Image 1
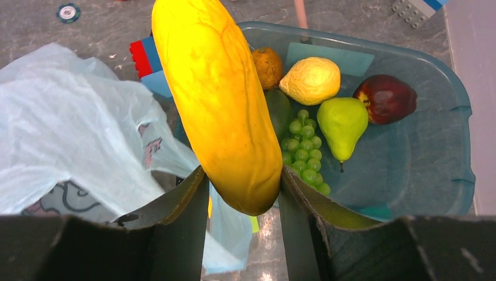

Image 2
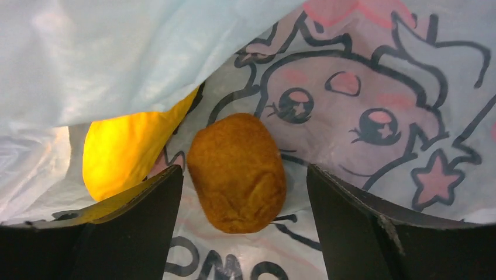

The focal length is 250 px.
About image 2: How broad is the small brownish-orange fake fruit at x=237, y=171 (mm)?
56 mm
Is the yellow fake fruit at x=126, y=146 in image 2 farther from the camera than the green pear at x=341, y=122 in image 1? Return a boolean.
false
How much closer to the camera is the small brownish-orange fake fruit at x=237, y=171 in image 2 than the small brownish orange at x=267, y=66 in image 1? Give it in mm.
220 mm
